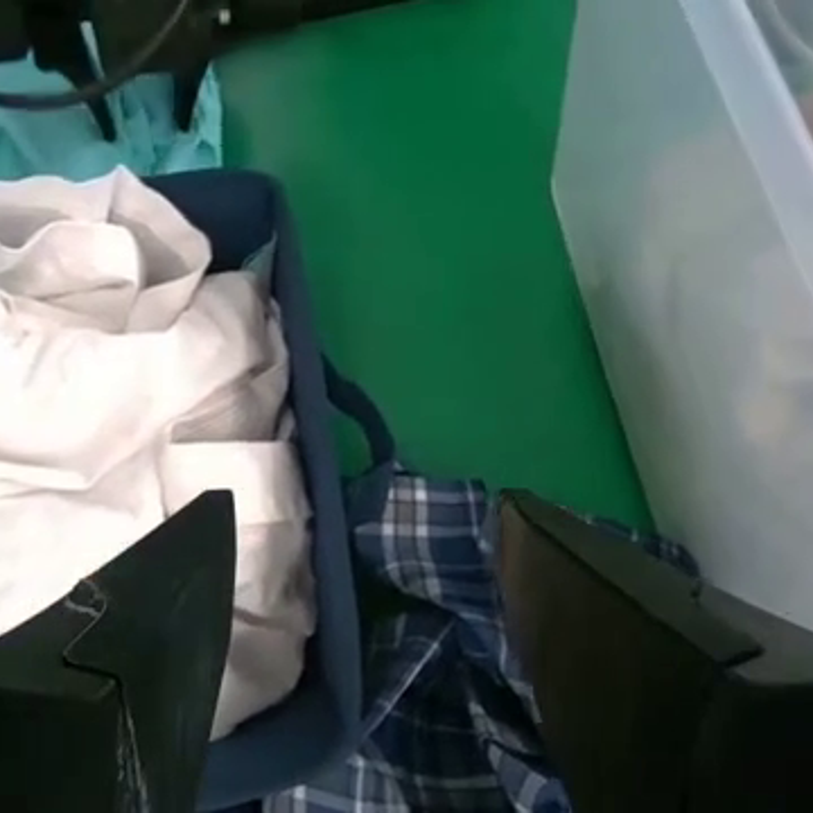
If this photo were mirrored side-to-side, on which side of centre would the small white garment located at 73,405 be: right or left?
right
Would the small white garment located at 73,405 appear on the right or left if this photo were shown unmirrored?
left
